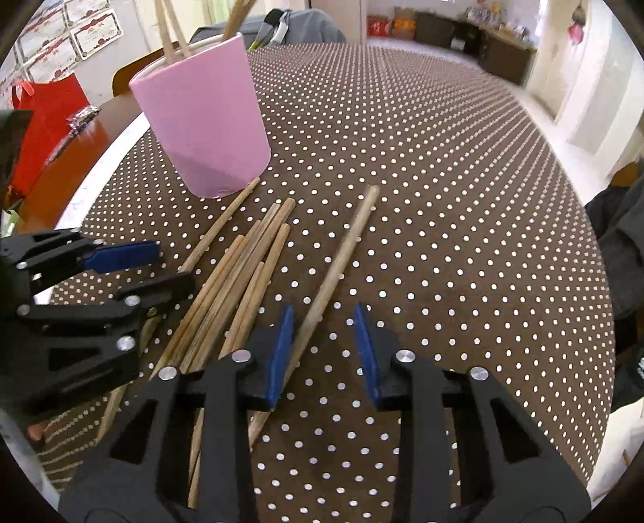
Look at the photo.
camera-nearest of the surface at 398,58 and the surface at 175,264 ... surface at 175,264
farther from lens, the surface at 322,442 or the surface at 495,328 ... surface at 495,328
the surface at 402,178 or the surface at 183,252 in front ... surface at 183,252
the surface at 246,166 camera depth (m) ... 0.165
